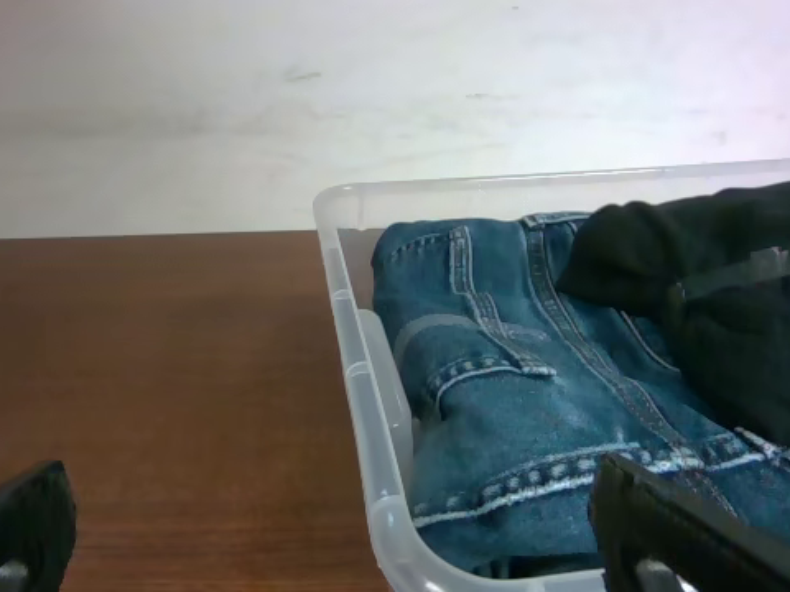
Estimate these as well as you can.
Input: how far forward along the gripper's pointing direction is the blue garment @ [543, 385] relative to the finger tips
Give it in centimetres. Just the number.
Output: 10.2
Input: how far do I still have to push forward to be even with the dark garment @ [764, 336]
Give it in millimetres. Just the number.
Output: 118
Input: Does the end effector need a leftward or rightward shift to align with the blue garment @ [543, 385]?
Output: right
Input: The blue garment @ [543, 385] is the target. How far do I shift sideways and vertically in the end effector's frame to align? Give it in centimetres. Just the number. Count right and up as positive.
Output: [8.2, -5.1]
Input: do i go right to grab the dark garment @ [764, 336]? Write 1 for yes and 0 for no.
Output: 1
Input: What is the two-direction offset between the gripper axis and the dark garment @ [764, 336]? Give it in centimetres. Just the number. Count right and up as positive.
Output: [17.7, -3.8]
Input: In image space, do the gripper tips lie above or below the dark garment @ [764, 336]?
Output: below
